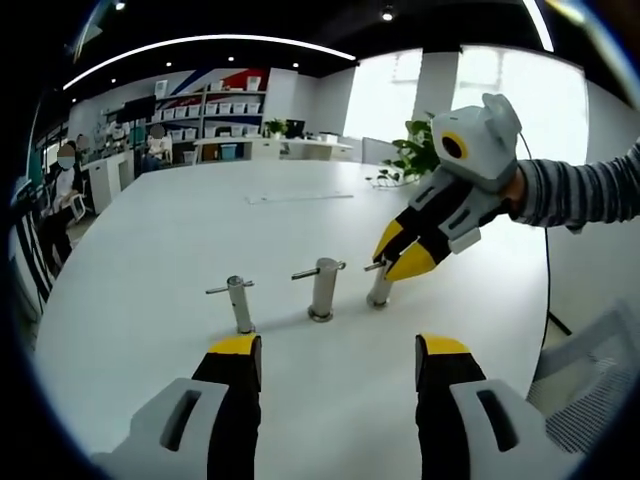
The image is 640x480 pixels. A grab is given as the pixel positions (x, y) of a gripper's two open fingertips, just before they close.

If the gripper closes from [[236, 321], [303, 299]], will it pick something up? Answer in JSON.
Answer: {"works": false, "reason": "slips"}

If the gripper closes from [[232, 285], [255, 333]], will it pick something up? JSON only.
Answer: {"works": true}

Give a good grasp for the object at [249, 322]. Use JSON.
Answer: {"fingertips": [[214, 326], [258, 297]]}

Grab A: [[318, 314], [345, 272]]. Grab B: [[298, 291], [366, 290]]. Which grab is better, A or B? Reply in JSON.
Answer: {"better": "A", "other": "finger_hits_object"}

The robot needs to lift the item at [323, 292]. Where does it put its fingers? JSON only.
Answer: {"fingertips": [[282, 298], [350, 288]]}

